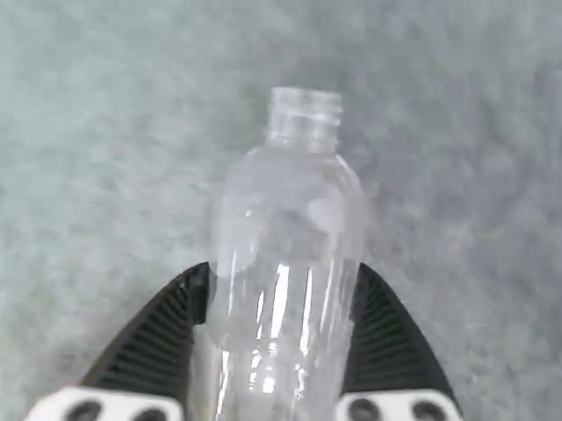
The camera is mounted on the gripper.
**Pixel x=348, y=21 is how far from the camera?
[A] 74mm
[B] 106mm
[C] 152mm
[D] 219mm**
C

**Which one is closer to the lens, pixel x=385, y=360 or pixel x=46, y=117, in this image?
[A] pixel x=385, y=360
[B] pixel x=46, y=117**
A

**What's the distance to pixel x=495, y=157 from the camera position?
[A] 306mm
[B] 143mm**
B

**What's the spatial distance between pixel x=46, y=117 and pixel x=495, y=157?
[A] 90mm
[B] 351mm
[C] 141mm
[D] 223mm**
D

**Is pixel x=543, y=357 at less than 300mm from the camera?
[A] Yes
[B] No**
A

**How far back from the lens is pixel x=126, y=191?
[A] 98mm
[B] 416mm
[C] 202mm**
C

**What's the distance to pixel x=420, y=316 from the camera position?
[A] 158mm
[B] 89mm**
A

